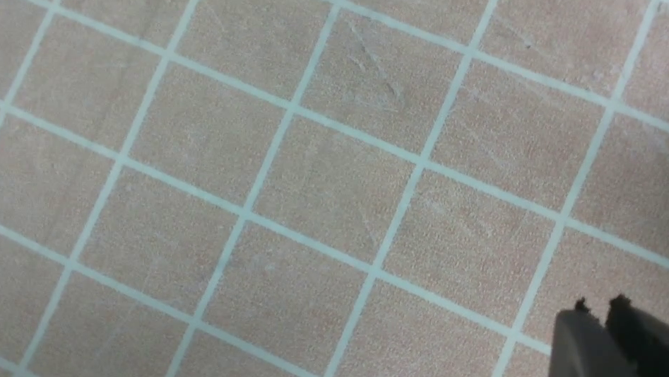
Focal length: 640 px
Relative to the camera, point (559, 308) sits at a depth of 20.4 centimetres.
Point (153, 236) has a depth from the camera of 22.6 centimetres.
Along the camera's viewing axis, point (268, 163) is 22.4 centimetres out.
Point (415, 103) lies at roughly 21.9 centimetres from the camera.
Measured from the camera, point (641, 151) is 20.7 centimetres away.
